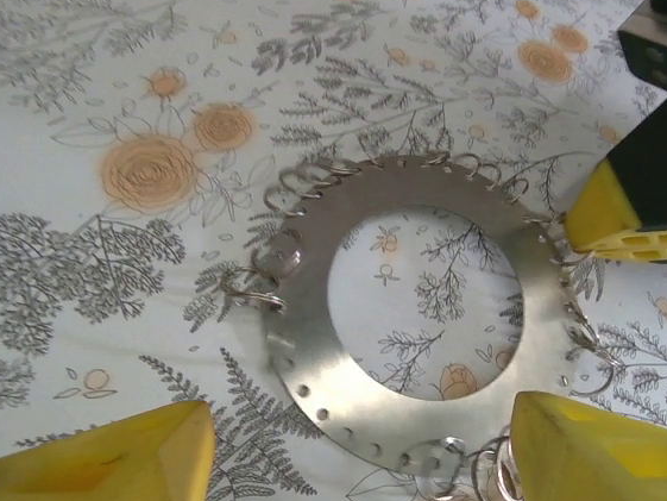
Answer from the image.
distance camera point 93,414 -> Point 93,414 sits about 160 millimeters away.
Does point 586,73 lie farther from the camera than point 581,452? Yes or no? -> yes
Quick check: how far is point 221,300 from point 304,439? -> 62 millimeters
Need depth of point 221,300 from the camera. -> I'd estimate 187 millimeters.
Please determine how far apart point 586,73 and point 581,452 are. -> Approximately 316 millimeters.
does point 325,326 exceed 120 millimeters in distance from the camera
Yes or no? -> yes
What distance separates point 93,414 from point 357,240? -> 122 millimeters or so.
